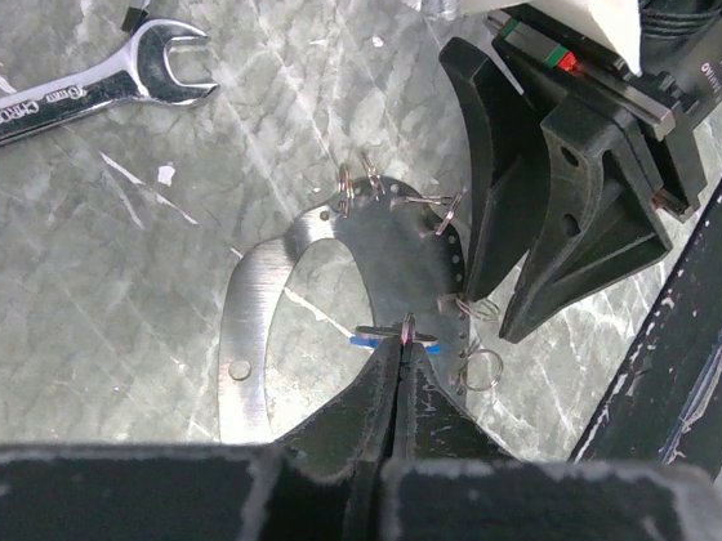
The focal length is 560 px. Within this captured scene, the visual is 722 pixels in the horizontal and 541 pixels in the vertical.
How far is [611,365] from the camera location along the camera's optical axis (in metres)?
0.314

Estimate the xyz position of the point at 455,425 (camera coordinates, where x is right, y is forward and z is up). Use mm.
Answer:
(15, 87, -25)

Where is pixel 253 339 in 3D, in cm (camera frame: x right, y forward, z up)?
(-4.5, 24.2, -2.9)

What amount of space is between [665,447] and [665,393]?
1.36 inches

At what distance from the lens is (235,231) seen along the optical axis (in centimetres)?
23.8

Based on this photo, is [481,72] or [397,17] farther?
[397,17]

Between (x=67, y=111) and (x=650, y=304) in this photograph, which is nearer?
(x=67, y=111)

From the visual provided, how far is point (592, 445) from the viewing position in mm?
308

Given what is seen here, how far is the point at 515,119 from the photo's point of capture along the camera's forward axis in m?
0.203

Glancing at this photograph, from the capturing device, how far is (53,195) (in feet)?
0.709

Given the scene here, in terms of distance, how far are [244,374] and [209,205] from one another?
71 mm

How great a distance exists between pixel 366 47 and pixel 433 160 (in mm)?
59

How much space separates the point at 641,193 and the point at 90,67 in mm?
203

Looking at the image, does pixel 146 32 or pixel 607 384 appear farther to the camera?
pixel 607 384

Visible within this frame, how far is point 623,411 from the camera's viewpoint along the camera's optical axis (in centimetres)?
31.7

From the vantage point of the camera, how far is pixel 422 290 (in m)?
0.269

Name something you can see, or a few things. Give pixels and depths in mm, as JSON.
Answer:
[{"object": "steel plate", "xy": [250, 311], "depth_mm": 241}, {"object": "table", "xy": [38, 256], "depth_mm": 215}, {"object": "spanner", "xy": [38, 95], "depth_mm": 212}]

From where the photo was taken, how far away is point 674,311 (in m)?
0.330
